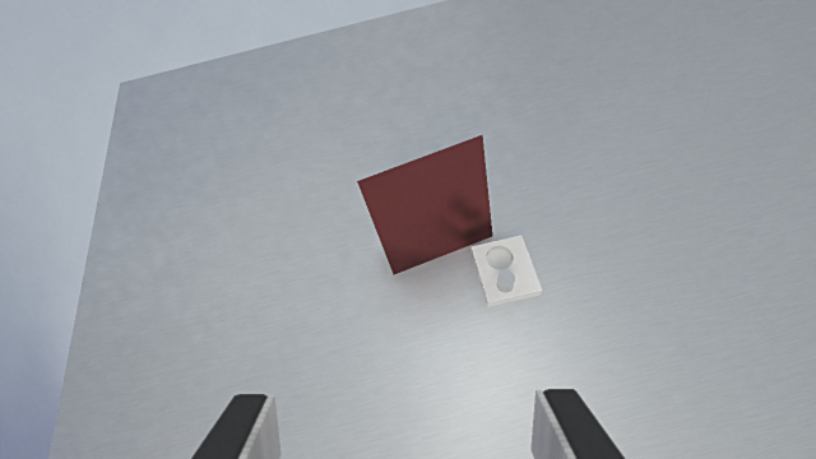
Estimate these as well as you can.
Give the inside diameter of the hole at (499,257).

33 millimetres

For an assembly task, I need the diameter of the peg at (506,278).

20 millimetres

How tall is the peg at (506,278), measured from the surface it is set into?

20 millimetres

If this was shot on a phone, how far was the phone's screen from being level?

30 degrees

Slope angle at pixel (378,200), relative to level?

75 degrees

